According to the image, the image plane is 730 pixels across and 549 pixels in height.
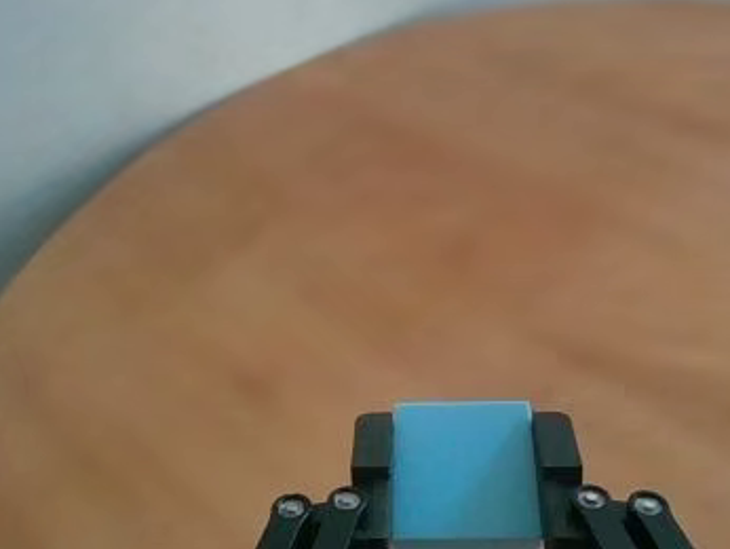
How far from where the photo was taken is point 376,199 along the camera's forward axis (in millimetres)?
422

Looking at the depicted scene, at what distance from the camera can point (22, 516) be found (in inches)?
12.87

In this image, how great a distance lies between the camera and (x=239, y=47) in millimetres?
496

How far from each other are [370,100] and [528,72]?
95mm

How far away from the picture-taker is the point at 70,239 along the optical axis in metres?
0.437

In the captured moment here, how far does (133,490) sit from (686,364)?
0.722ft

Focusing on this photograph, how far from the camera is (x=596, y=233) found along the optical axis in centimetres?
38.0

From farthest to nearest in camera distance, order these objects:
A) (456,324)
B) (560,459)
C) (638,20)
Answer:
1. (638,20)
2. (456,324)
3. (560,459)

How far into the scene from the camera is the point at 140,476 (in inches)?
13.03

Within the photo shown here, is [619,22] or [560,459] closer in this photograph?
[560,459]

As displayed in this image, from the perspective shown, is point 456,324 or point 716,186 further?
point 716,186

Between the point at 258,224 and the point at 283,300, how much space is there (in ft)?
0.184

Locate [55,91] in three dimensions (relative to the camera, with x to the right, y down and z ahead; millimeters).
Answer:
(-169, -100, 457)

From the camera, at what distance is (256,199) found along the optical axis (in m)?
0.437

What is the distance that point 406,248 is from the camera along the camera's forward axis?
394 millimetres

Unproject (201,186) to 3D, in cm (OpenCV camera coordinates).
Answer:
(-8.8, -4.8, 45.2)

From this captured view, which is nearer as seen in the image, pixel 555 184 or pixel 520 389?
pixel 520 389

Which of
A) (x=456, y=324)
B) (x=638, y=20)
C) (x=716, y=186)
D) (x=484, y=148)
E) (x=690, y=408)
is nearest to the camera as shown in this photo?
(x=690, y=408)

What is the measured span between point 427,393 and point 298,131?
0.199 metres

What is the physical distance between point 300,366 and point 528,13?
0.976ft

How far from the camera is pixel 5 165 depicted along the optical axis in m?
0.469

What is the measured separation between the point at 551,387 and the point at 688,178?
14.1 centimetres

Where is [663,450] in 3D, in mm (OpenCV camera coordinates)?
(109, 64, 300)
